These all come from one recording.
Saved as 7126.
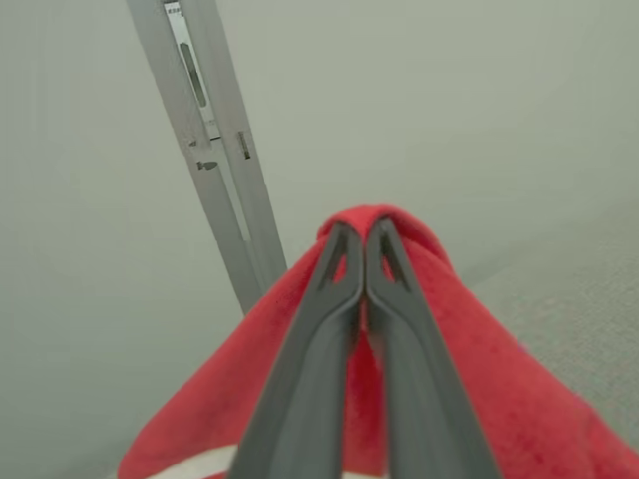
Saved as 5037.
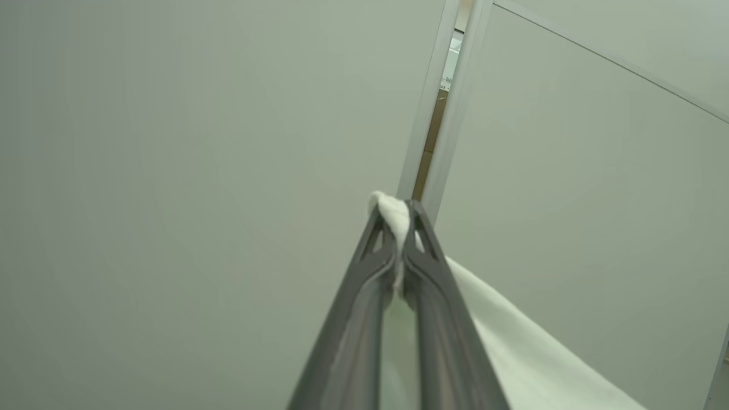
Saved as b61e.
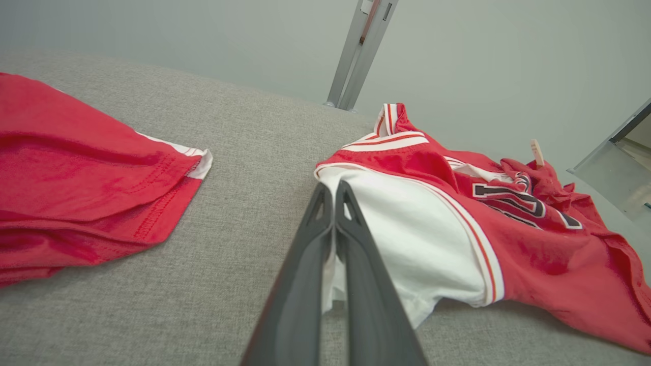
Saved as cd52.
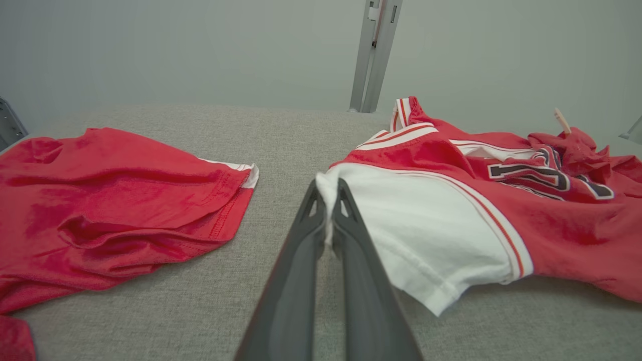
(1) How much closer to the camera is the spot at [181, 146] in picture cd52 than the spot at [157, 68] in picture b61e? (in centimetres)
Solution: 5.1
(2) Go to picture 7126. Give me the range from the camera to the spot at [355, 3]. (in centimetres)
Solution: 50.3
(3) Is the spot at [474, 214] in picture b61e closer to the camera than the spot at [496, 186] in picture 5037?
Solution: Yes.
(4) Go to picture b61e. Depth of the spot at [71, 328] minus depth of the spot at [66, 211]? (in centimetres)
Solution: -2.1
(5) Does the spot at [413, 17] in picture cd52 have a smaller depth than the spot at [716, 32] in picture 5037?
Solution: Yes.
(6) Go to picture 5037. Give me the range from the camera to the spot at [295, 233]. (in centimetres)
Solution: 58.6
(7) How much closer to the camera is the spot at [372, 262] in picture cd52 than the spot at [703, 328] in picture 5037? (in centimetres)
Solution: 69.4
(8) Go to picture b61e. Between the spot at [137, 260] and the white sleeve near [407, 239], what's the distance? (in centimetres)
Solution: 15.1
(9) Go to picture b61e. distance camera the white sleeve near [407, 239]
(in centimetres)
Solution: 13.6
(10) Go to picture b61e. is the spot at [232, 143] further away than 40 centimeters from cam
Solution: No.
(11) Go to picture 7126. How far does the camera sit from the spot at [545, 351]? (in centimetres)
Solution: 32.7
